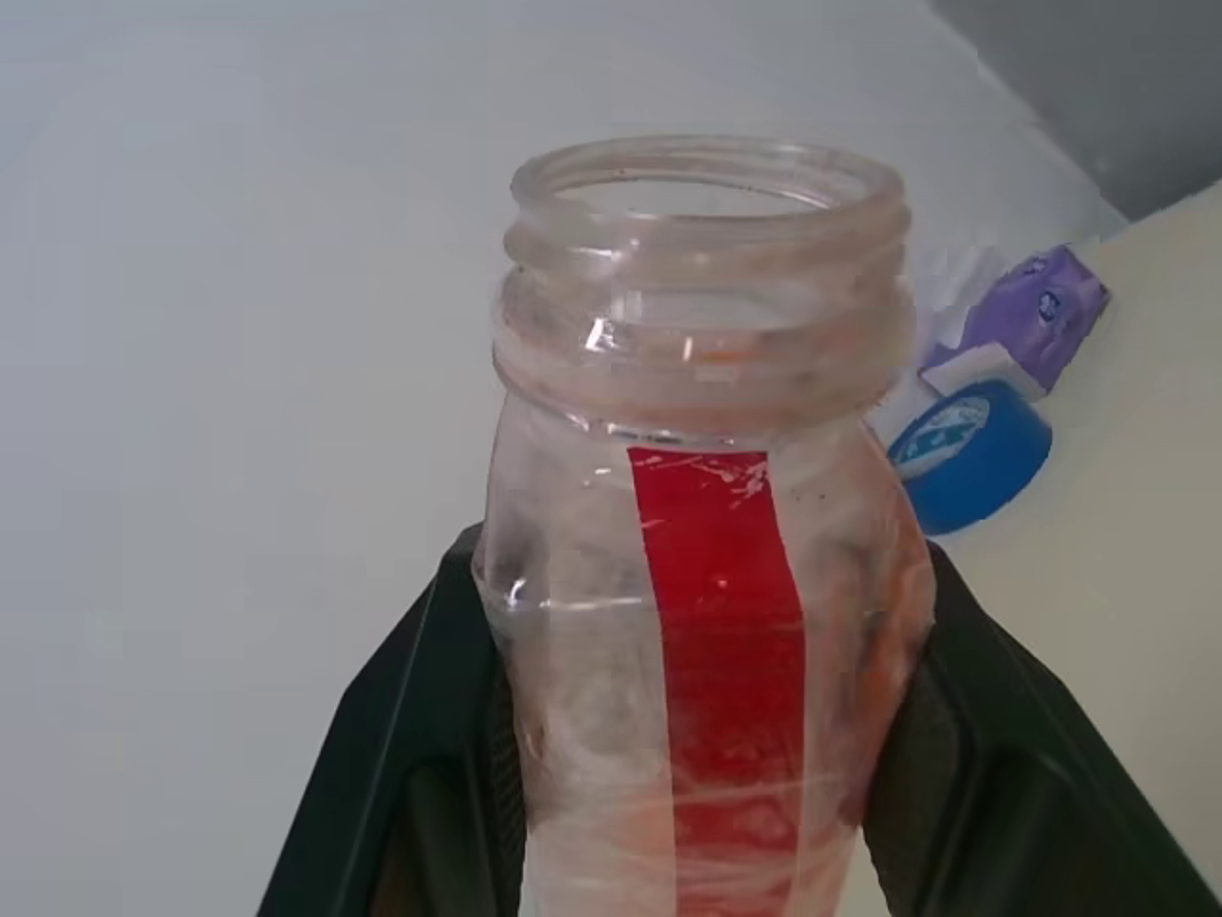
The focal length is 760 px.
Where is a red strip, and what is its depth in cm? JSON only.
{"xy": [739, 679], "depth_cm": 6.4}
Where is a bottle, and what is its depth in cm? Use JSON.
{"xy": [722, 749], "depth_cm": 6.7}
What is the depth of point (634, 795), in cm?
7.1
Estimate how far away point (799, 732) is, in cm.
6.6
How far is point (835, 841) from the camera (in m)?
0.07
